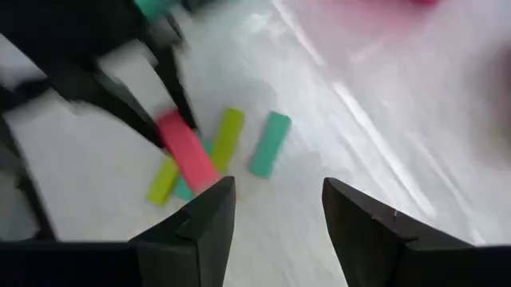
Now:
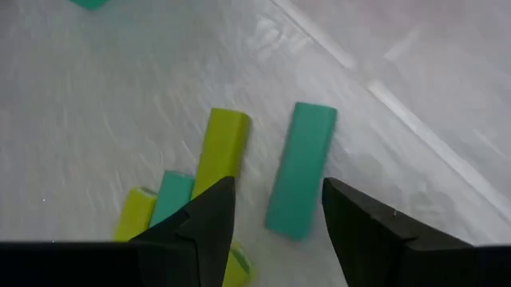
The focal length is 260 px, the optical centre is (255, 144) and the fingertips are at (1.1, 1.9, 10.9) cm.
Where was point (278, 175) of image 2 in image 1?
[257, 146]
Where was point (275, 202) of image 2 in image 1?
[255, 159]
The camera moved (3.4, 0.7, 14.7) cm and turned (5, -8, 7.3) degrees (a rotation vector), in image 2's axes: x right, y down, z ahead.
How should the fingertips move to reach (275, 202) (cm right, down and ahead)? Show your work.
Same point in image 1: (255, 159)
Lens distortion: small
Without the rotation = (255, 159) rotated by (-5, 8, -7.3) degrees = (295, 180)
Shift in y = 180 − 202 = -22 px
Pixels from centre = 180 − 144 = 36 px
Depth = (focal length × move down − pixels from centre × move ahead) ÷ shift = (260 × 0.7 − 36 × 14.7) ÷ (-22) = (182 − 529.2) ÷ (-22) = -347.2 ÷ (-22) = 15.8 cm
Right of the camera = (x − centre x) × depth ÷ focal length = (275 − 255) × 15.8 ÷ 260 = 1.2 cm
Down from the camera = (y − centre y) × depth ÷ focal length = (202 − 144) × 15.8 ÷ 260 = 3.5 cm
From the fingertips = (right, down, depth) − fingertips = (1.2, 3.5, 15.8) − (1.1, 1.9, 10.9) = (0.1, 1.6, 4.9) cm
Is that point where the fingertips would close? no
